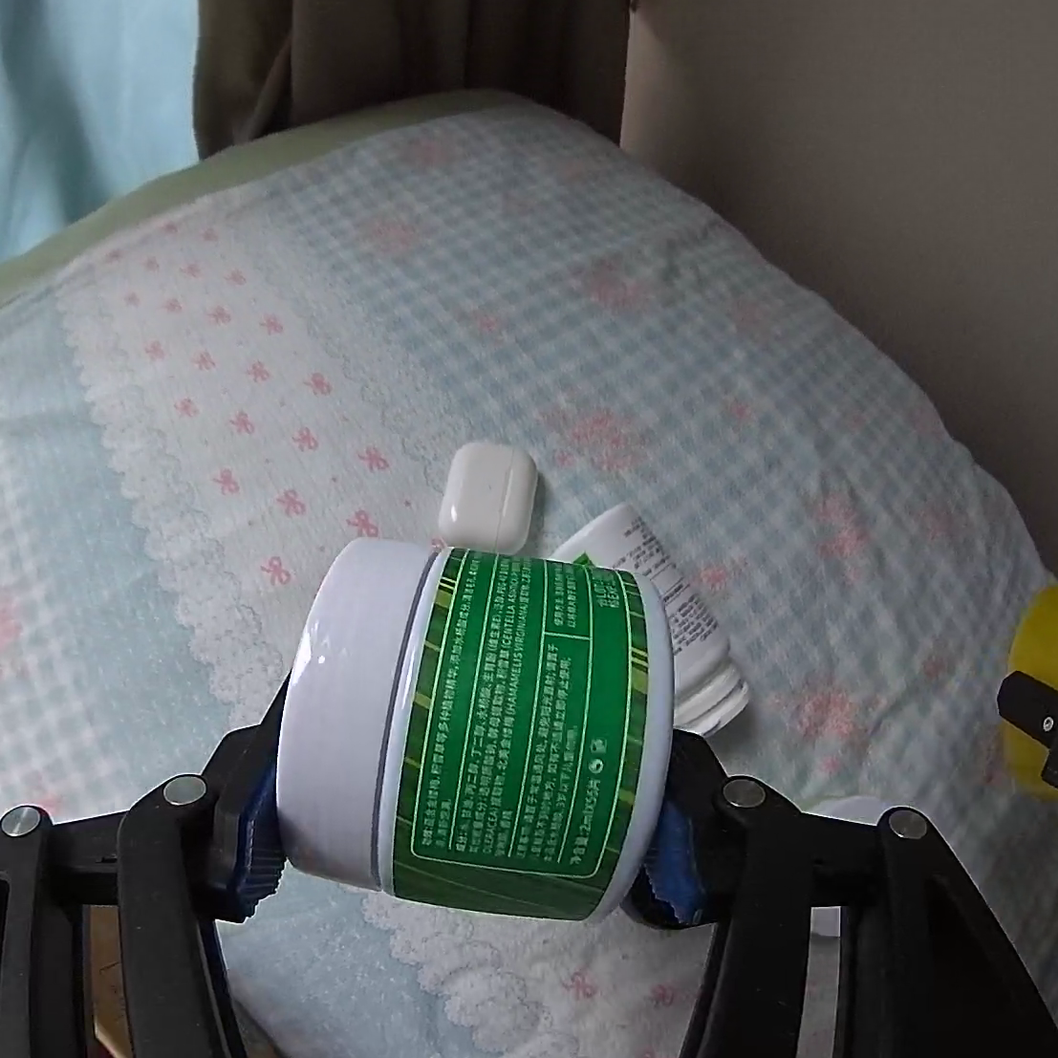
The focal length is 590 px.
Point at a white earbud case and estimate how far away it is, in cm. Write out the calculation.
Pixel: (488, 507)
Opposite edges: (443, 491), (534, 507)
Size in the image = √((534 − 443)² + (507 − 491)²) = 92 px
Actual size ≈ 4.4 cm
Distance from the camera = focal length × actual size / size in the image = 590 × 4.4 / 92 = 28.2 cm
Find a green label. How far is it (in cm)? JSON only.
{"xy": [483, 729], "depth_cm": 7.8}
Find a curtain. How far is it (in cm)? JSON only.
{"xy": [411, 41], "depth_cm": 46.0}
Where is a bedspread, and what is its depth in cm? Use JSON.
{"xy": [658, 328], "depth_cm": 34.9}
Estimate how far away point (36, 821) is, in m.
0.060
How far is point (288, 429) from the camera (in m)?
0.307
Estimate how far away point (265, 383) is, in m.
0.319
